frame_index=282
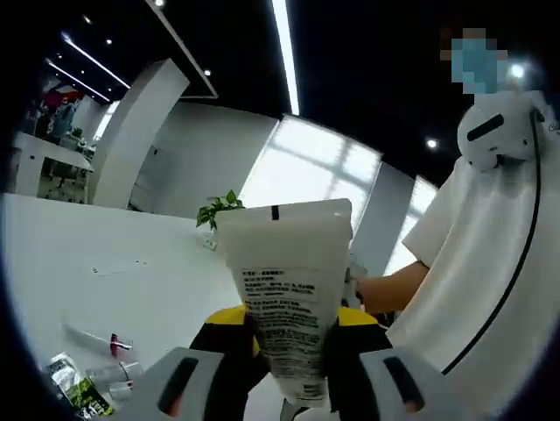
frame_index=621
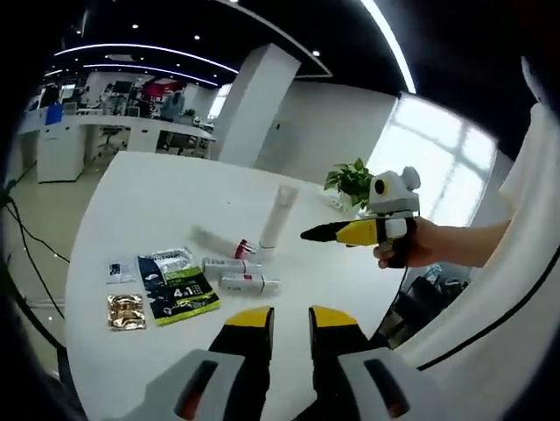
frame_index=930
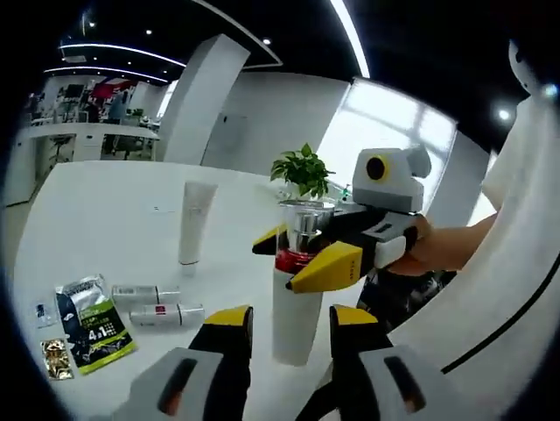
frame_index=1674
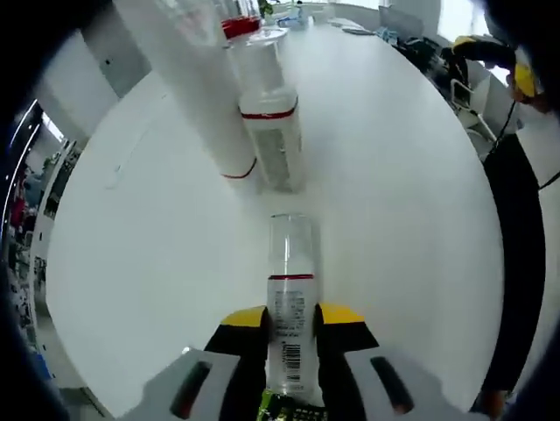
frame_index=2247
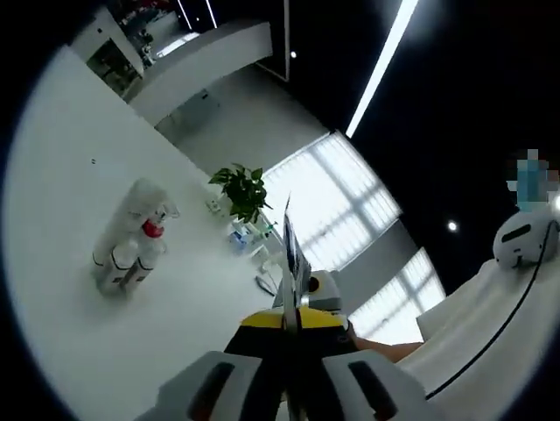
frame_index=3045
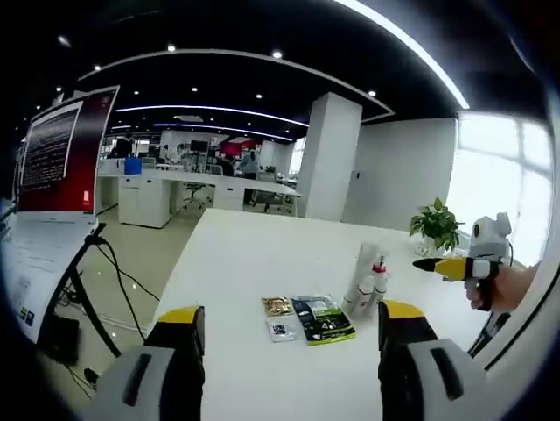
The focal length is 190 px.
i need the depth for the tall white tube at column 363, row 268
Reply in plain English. 0.4 m, roughly.
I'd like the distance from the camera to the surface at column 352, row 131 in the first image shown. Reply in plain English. I'd estimate 2.6 m.
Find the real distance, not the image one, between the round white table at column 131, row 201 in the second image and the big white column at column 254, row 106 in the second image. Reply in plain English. About 2.7 m.
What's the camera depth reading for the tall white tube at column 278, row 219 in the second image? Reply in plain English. It's roughly 0.4 m from the lens.
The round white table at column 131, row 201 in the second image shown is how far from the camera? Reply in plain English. It's roughly 0.4 m from the lens.
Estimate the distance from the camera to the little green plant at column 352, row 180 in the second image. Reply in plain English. Somewhere near 1.1 m.
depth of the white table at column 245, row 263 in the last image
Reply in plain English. The white table at column 245, row 263 in the last image sits about 0.6 m away.
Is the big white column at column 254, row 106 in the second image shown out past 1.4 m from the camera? yes
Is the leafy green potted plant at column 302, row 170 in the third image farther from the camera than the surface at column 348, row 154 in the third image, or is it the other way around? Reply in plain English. I'd go with the surface at column 348, row 154 in the third image.
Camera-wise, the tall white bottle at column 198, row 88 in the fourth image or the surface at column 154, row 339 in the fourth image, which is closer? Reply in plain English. The tall white bottle at column 198, row 88 in the fourth image is in front.
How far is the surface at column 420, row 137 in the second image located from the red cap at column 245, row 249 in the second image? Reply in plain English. Somewhere around 2.7 m.
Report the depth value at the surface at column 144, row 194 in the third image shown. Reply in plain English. I'd estimate 0.5 m.
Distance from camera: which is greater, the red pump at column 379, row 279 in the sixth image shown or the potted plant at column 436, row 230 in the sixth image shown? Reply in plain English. It would be the potted plant.
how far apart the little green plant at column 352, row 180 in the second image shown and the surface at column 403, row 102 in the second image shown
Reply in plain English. I get 2.2 m.
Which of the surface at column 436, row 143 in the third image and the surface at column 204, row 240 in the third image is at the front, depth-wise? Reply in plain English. Closer: the surface at column 204, row 240 in the third image
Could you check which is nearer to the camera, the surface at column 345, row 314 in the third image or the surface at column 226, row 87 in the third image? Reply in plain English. The surface at column 345, row 314 in the third image.
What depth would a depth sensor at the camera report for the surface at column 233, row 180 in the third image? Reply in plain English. 1.1 m, roughly.
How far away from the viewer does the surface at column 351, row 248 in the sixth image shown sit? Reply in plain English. Somewhere near 0.9 m.
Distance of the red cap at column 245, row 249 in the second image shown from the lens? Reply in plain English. The depth is 0.4 m.
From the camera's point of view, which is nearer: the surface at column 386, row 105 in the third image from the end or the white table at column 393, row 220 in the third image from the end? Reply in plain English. It's the white table at column 393, row 220 in the third image from the end.
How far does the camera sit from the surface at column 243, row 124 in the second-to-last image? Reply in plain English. About 2.6 m from the camera.
